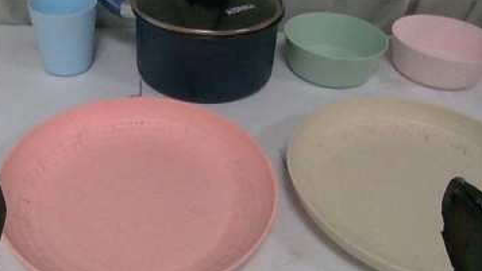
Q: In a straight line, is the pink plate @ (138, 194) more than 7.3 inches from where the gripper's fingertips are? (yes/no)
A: Yes.
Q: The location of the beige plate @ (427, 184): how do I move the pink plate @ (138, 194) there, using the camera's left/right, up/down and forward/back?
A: 9.9 inches right, 0.2 inches up and 0.5 inches forward.
